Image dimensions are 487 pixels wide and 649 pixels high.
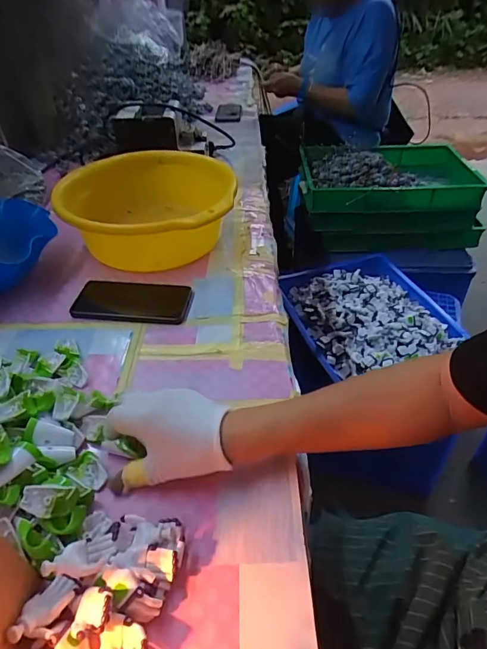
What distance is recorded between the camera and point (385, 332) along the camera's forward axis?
3.271 ft

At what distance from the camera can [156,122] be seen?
0.820 m

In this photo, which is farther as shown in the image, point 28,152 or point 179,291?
point 28,152

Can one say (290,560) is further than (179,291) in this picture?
No

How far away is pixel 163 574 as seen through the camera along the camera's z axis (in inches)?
13.10

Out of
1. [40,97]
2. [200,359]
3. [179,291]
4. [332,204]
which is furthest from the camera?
[332,204]

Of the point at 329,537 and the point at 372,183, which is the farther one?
the point at 372,183

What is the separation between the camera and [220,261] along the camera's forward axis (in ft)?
2.264

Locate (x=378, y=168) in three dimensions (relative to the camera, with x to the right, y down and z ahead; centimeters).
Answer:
(44.2, -51.1, 136.1)

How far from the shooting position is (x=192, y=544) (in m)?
0.362

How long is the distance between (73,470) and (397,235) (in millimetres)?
1264

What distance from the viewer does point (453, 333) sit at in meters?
1.029

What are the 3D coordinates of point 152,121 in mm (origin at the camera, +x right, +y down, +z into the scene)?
(-181, -402, 825)

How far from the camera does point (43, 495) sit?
0.358 m

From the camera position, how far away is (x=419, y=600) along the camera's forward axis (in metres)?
0.377

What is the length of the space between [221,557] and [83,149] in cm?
100.3

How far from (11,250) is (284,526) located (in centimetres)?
59.3

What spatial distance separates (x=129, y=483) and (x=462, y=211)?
137.9 cm

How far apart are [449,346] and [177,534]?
0.854m

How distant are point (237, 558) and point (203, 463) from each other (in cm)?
8.3

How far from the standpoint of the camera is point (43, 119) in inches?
40.57

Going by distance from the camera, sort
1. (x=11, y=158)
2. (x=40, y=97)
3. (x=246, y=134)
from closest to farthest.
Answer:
1. (x=11, y=158)
2. (x=40, y=97)
3. (x=246, y=134)

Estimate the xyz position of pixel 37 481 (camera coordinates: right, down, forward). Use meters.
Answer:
(-0.186, 0.142, 0.376)
